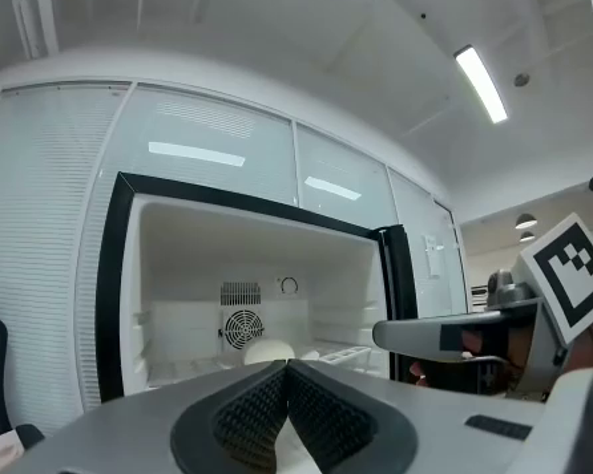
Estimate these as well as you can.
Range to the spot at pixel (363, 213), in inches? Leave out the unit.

60.0

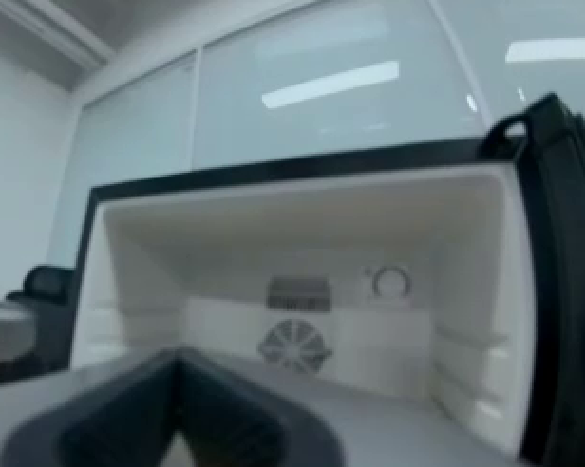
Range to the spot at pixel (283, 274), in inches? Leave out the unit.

16.3

